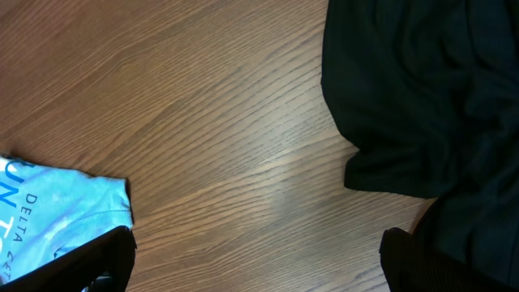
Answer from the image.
Operator: What is the distance that the fingertips are from the black garment at x=420, y=60? Round it. Tell me briefly.
Robot: The separation between the fingertips and the black garment at x=420, y=60 measures 0.28 meters.
Operator: Is the light blue T-shirt at x=63, y=206 within a radius of 1 meter around the gripper fingertips? Yes or no?
Robot: yes
